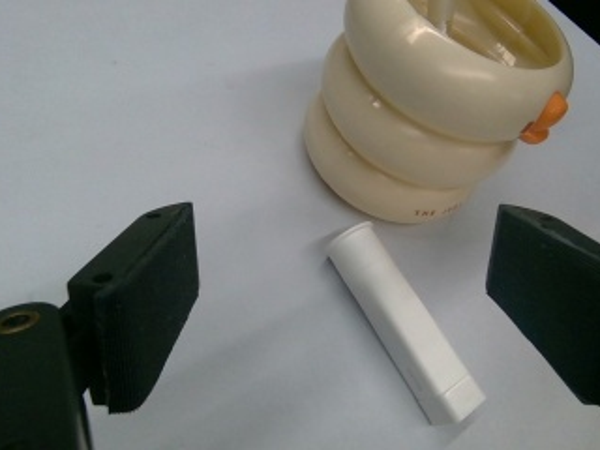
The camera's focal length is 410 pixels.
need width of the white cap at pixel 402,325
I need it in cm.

2.3 centimetres

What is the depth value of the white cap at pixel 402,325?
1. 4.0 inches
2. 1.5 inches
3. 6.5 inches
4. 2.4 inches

3

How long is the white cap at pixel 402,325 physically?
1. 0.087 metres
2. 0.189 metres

1

